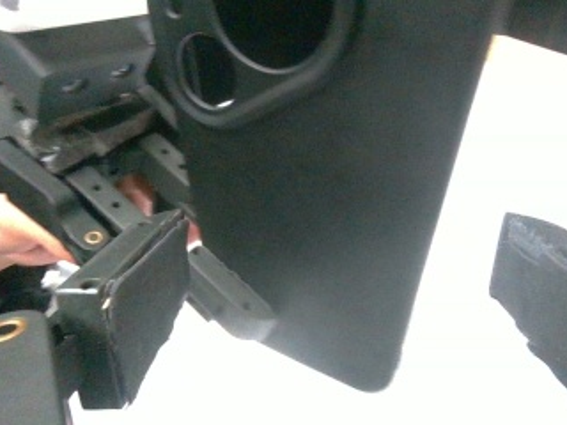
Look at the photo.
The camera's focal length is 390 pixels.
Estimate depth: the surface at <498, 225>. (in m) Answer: Approximately 0.27 m.
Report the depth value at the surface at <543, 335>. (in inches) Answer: 3 in from the camera.
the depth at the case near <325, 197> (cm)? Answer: I'd estimate 8 cm.
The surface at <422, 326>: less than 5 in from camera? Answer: Nope.
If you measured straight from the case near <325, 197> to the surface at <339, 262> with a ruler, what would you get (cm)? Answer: It's about 2 cm.
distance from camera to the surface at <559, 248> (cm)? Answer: Close to 8 cm.
